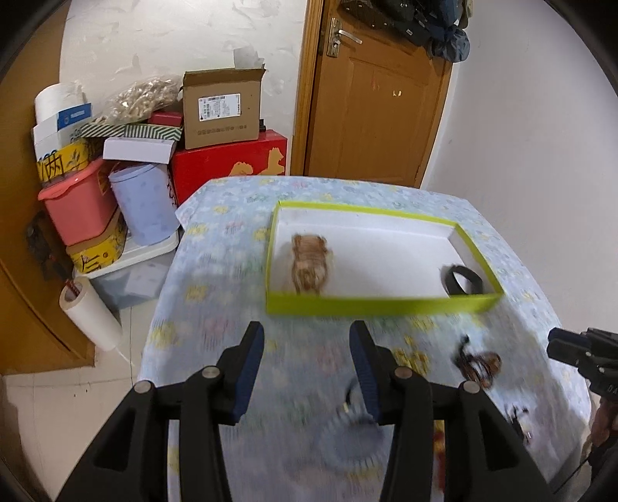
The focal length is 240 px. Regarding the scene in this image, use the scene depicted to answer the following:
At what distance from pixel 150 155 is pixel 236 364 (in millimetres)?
645

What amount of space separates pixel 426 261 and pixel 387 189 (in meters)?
0.211

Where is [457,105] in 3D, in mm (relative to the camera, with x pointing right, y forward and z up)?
(925, 975, 968)

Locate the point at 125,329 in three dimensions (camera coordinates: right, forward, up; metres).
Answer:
(-0.661, 0.664, -0.239)

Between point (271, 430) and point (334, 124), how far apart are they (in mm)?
1047

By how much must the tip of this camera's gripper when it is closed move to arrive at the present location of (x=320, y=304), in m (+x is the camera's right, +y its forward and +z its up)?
(0.013, 0.068, 0.001)

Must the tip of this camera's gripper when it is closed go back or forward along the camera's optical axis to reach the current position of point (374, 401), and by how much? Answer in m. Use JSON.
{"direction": "back", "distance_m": 0.063}

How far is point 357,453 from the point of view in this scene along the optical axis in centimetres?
12.8

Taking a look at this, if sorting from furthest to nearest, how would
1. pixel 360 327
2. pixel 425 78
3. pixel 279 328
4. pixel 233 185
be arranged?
1. pixel 425 78
2. pixel 233 185
3. pixel 279 328
4. pixel 360 327

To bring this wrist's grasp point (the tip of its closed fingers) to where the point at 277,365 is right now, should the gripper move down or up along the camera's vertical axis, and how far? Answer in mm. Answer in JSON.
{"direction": "down", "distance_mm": 46}

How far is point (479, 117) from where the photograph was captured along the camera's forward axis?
868 mm

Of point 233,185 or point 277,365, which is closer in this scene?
point 277,365

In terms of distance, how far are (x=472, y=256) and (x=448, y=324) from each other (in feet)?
0.429

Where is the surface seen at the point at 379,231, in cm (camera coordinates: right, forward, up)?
(10.4, 32.2, 4.7)

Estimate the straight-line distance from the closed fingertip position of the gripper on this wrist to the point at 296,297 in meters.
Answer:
0.062

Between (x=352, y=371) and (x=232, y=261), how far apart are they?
170 millimetres

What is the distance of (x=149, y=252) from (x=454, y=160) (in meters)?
1.618

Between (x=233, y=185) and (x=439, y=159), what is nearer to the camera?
(x=233, y=185)

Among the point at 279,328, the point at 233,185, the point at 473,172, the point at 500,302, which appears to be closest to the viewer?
the point at 279,328

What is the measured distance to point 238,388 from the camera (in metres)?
0.072

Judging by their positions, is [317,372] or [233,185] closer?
[317,372]

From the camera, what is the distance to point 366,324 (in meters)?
0.212

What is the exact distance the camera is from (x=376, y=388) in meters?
0.069

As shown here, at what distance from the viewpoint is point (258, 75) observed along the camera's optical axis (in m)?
0.533

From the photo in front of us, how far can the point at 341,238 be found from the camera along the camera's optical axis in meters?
0.302

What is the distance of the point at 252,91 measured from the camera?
1.887 feet

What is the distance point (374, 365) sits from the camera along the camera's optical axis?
8.0 cm
